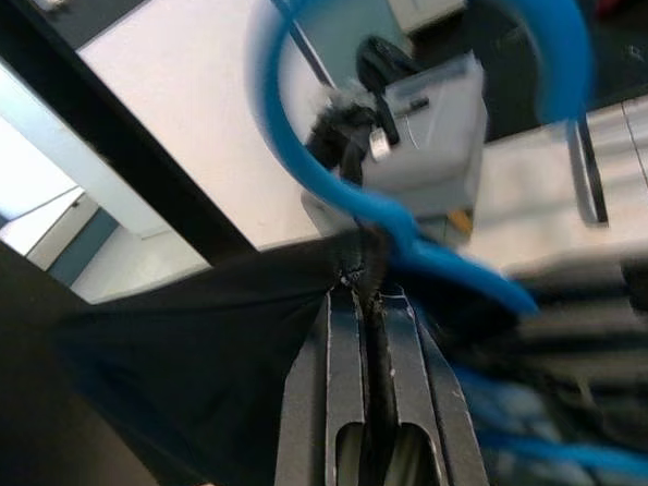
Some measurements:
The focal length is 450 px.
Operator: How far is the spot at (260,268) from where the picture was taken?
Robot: It's 11.8 cm away.
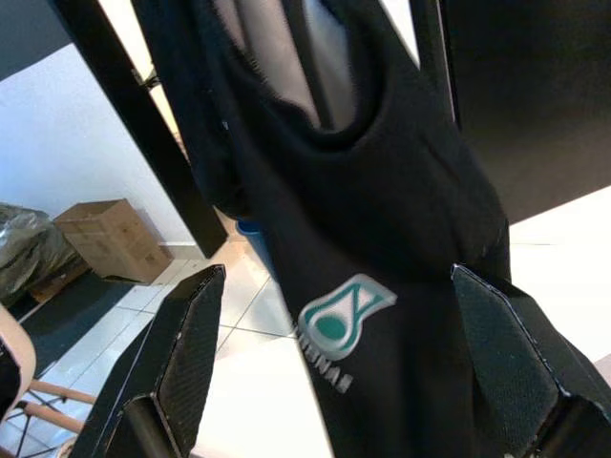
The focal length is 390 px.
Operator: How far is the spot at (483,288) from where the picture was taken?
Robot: It's 9.4 cm away.
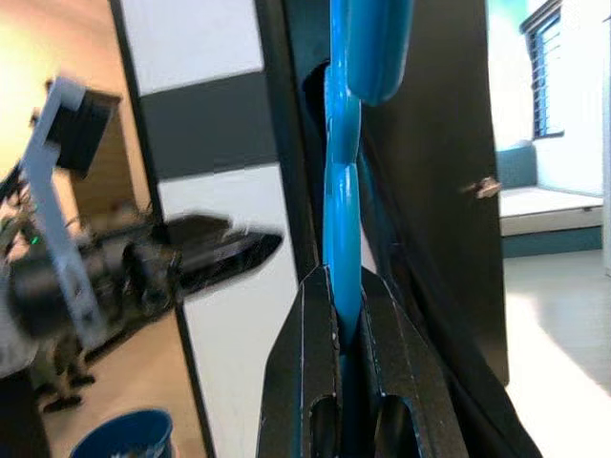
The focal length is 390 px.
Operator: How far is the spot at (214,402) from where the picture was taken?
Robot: It's 100.7 cm away.
